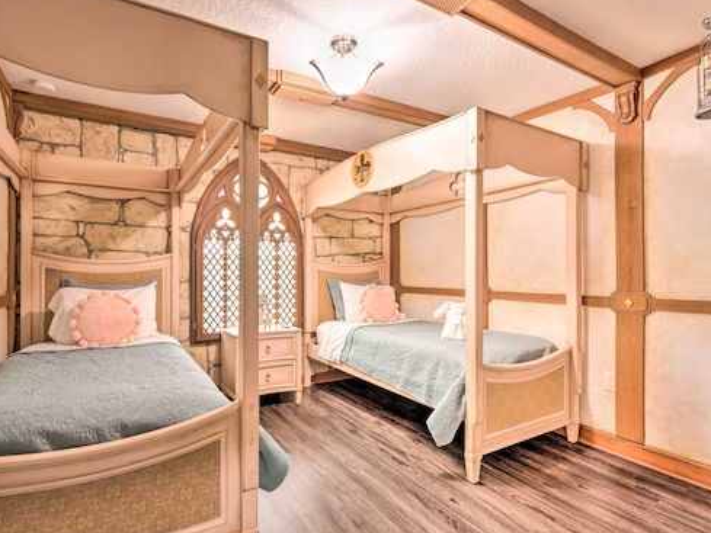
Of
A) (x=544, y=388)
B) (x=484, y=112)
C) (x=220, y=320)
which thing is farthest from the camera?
(x=220, y=320)

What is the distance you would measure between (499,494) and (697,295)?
5.38ft

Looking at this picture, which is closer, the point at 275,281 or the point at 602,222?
the point at 602,222

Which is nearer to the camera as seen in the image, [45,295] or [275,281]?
[45,295]

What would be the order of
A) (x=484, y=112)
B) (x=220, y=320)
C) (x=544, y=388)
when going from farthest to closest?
(x=220, y=320) → (x=544, y=388) → (x=484, y=112)

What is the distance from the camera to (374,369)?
10.5 ft

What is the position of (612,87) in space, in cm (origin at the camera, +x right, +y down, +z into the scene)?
(171, -120, 285)

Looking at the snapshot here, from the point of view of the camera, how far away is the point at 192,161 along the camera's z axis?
256cm

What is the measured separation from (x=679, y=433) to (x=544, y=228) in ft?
5.13

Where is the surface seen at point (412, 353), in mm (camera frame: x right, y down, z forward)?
(399, 643, 2909)

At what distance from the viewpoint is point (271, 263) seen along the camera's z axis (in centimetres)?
389

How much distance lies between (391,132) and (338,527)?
3337 millimetres

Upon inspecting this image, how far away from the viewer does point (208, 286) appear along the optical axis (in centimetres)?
349

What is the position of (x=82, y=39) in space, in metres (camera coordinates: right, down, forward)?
(-0.83, -0.68, 1.12)

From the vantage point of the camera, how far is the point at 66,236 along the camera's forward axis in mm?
2830

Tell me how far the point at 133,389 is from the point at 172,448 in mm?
374

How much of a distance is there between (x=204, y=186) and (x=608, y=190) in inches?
126

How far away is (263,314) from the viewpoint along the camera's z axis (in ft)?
12.3

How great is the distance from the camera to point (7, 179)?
7.94 feet

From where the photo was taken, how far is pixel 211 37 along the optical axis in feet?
4.46

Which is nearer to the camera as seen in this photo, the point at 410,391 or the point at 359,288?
the point at 410,391

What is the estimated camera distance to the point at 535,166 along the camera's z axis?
259 centimetres

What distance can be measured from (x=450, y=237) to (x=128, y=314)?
2.97 m
